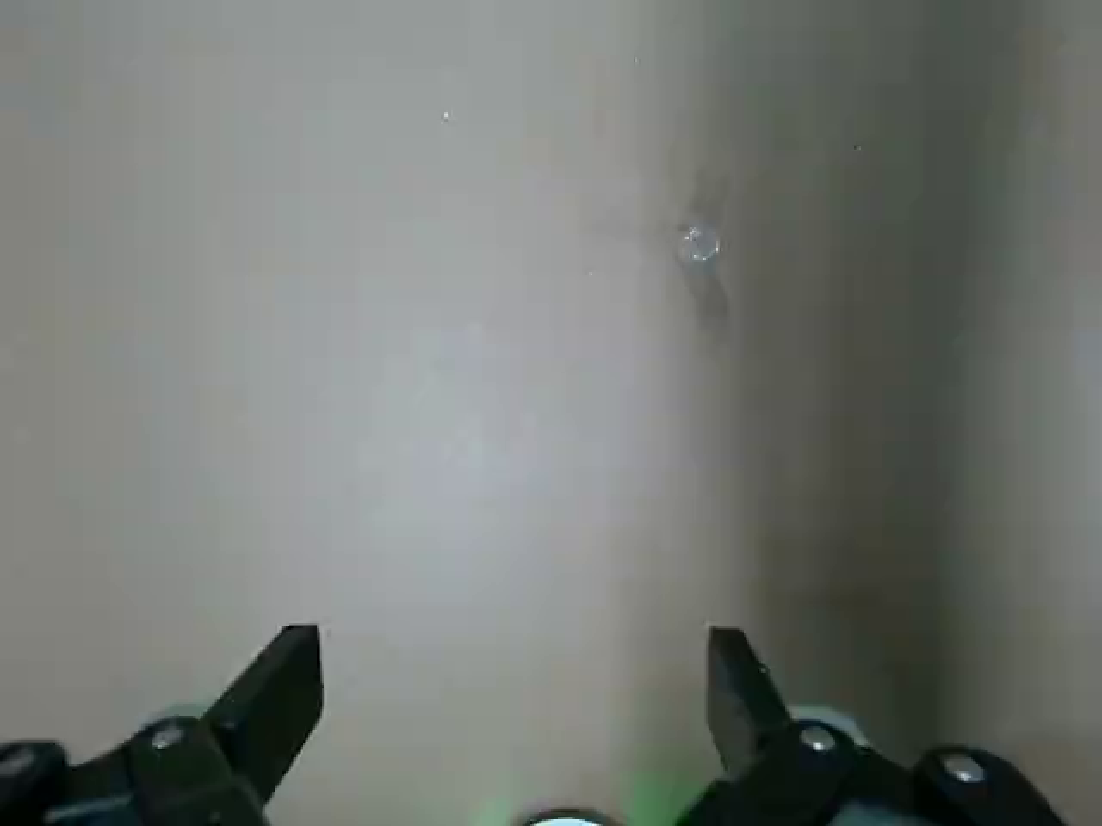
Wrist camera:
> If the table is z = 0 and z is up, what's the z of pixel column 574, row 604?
0 millimeters
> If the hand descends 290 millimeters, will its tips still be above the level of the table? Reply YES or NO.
YES
